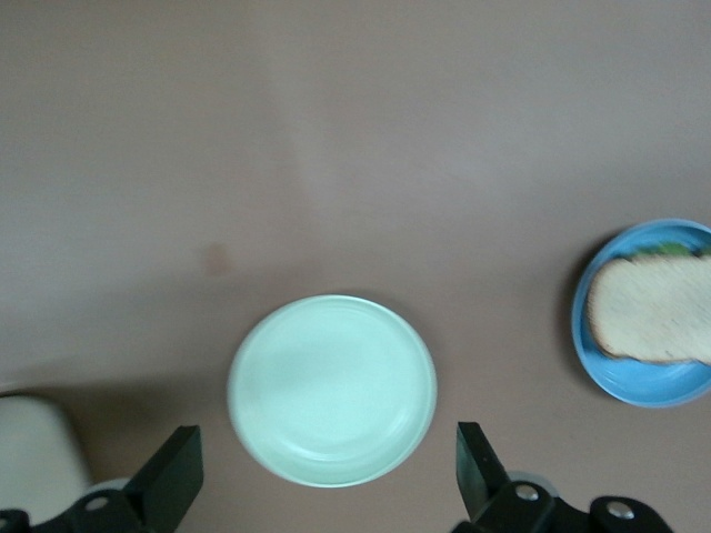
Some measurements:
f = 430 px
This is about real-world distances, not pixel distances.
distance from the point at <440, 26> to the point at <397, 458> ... 43.1 centimetres
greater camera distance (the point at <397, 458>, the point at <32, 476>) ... the point at <397, 458>
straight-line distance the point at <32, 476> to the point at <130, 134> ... 30.7 centimetres
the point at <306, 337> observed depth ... 42.6 centimetres
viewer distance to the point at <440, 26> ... 41.2 centimetres
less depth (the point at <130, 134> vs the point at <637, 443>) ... the point at <130, 134>
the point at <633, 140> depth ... 44.3 centimetres
